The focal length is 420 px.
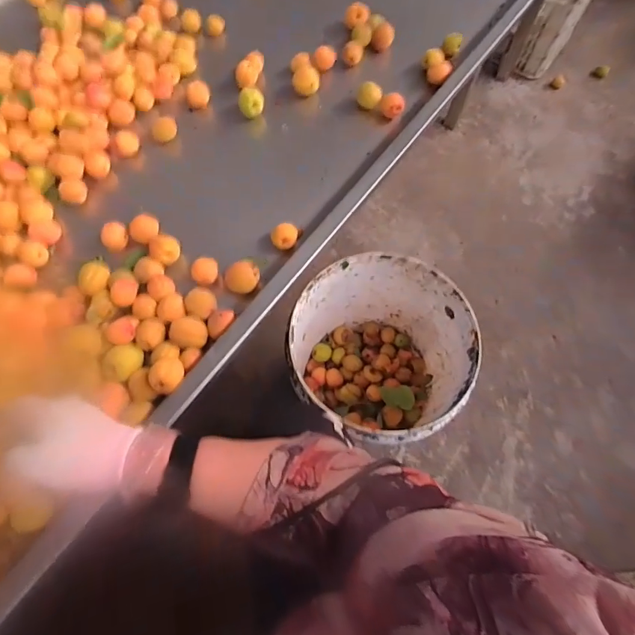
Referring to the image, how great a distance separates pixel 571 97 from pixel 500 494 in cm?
126.2

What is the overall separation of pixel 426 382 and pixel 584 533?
0.422 metres

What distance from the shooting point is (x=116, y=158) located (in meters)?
0.730

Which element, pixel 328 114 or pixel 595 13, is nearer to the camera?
pixel 328 114

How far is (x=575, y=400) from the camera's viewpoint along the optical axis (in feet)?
2.994

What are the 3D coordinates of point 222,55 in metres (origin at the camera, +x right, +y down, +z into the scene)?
(-0.197, -0.544, 0.868)

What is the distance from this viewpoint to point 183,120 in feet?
2.559

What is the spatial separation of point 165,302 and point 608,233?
1113 millimetres

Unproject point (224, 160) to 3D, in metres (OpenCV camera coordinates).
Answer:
(-0.168, -0.284, 0.754)

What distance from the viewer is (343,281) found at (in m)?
0.761

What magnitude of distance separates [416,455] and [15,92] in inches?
38.68

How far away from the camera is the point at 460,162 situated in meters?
1.250

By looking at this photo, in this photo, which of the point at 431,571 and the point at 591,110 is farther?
the point at 591,110

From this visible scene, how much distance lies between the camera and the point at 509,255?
1.169 meters

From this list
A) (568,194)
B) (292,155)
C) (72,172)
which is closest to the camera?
(72,172)

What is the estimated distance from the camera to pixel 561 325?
1.029m

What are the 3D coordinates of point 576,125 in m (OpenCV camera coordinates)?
(0.736, -0.546, 1.189)

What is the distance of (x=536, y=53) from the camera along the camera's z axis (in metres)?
1.327

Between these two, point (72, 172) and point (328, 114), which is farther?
point (328, 114)

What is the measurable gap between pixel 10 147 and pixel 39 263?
20.2 cm

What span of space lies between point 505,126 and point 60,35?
3.804 ft

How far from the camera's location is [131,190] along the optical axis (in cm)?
70.8

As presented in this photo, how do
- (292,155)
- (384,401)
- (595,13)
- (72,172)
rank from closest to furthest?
(72,172)
(292,155)
(384,401)
(595,13)
